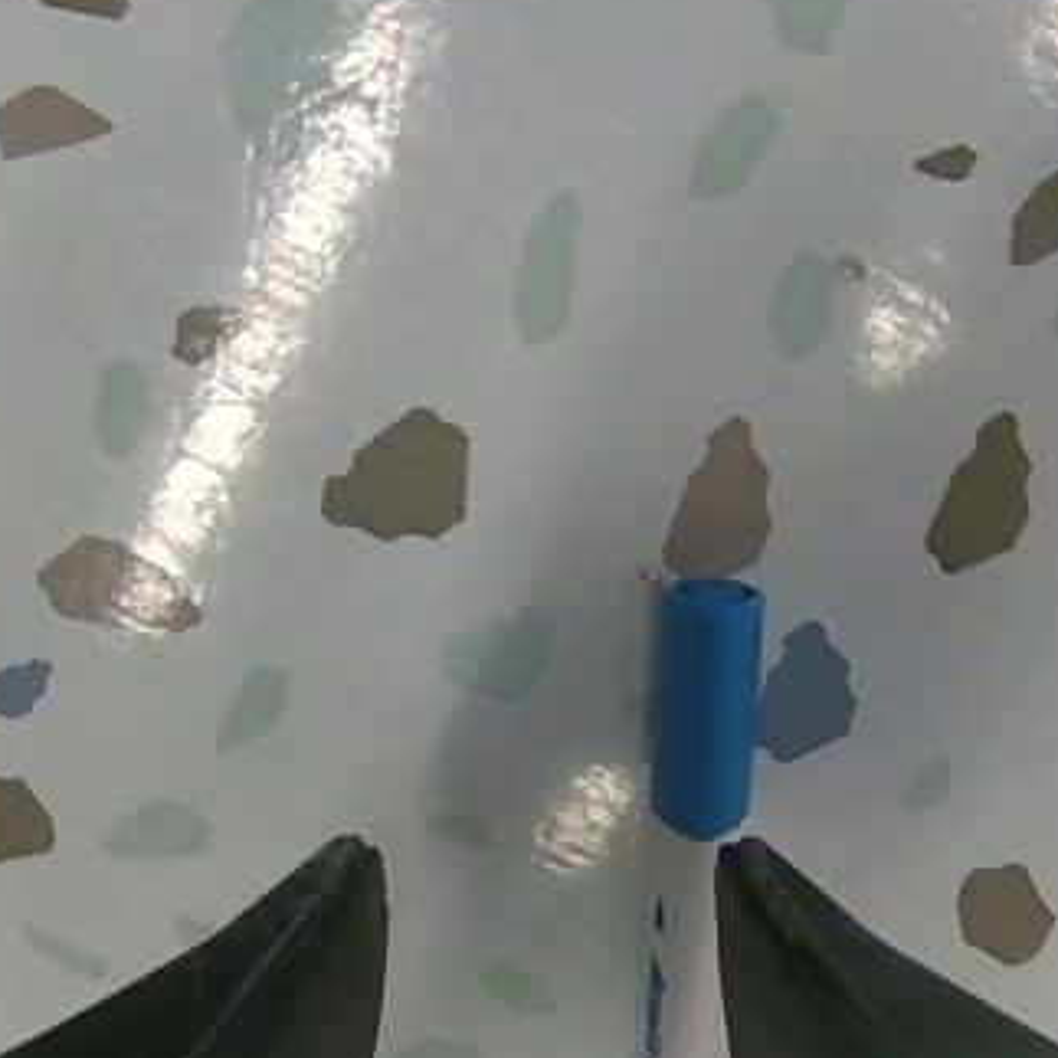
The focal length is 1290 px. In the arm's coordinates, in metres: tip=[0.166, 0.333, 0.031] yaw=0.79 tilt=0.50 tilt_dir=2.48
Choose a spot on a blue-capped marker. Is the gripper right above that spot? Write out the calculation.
Blue-capped marker: at (709, 653)
Spot straight below the gripper: (556, 774)
Gap right in the image ≈ 0.019 m
Gap up in the image ≈ 0.020 m
Image right, in the arm's axes = (cos(yaw), sin(yaw)) = (cos(0.79), sin(0.79)) = (0.704, 0.710)
Image up, in the arm's axes = (-sin(yaw), cos(yaw)) = (-0.710, 0.704)
Move = gap right · image right + gap up · image up = 0.019 · (0.704, 0.710) + 0.020 · (-0.710, 0.704) = (-0.001, 0.028) m
Target = tip + move = (0.166, 0.333) + (-0.001, 0.028) = (0.165, 0.361) m
Length of the move = √((-0.001)² + 0.028²) = 0.028 m
Lined up (within 0.02 m)? 0.028 ≥ 0.02, so no
